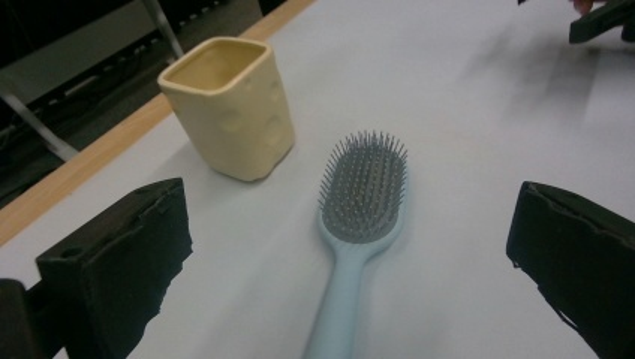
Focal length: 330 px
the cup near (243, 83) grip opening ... 0.102 m
